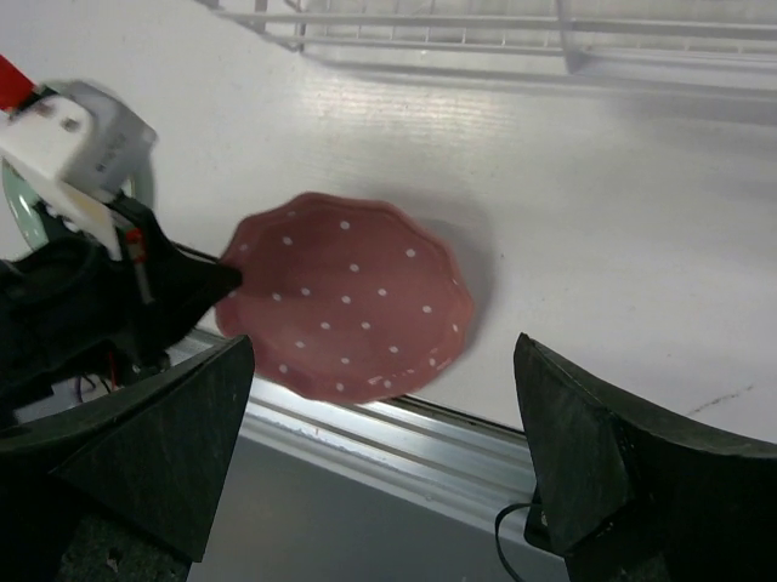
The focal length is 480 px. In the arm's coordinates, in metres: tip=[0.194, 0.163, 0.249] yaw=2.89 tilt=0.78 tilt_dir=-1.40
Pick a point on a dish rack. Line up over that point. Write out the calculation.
Dish rack: at (719, 43)
Where the gripper would land: (511, 260)
Error right in the image ≈ 0.125 m
Error up in the image ≈ 0.144 m
Image right, in the arm's axes = (cos(yaw), sin(yaw)) = (cos(2.89), sin(2.89)) = (-0.969, 0.249)
Image up, in the arm's axes = (-sin(yaw), cos(yaw)) = (-0.249, -0.969)
Move = error right · image right + error up · image up = 0.125 · (-0.969, 0.249) + 0.144 · (-0.249, -0.969) = (-0.157, -0.108) m
Goal = tip + move = (0.194, 0.163) + (-0.157, -0.108) = (0.037, 0.055) m
Length of the move = √((-0.157)² + (-0.108)²) = 0.191 m
Lined up before moving (within 0.02 m)? 0.191 ≥ 0.02, so no
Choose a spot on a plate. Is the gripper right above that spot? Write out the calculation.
Plate: at (355, 308)
Where the gripper would land: (511, 260)
Error right in the image ≈ -0.112 m
Error up in the image ≈ -0.038 m
Image right, in the arm's axes = (cos(yaw), sin(yaw)) = (cos(2.89), sin(2.89)) = (-0.969, 0.249)
Image up, in the arm's axes = (-sin(yaw), cos(yaw)) = (-0.249, -0.969)
Move = error right · image right + error up · image up = -0.112 · (-0.969, 0.249) + (-0.038) · (-0.249, -0.969) = (0.118, 0.009) m
Goal = tip + move = (0.194, 0.163) + (0.118, 0.009) = (0.312, 0.172) m
Length of the move = √(0.118² + 0.009²) = 0.118 m
Lined up (within 0.02 m)? 0.118 ≥ 0.02, so no
